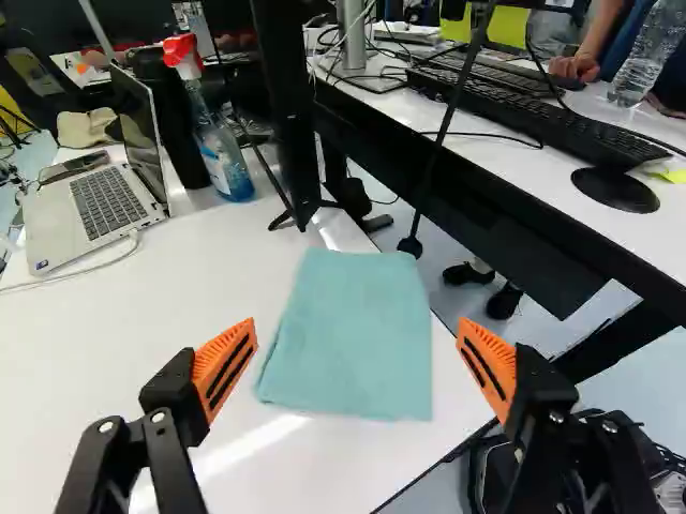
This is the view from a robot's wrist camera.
Query: To line the spray bottle at (220, 150) up vertically with the laptop in the picture, must the spray bottle at (220, 150) slide to the left?
Result: Yes
Query: Turn the picture a full 360 degrees. Is the spray bottle at (220, 150) now to the left or right of the laptop?
Result: Right
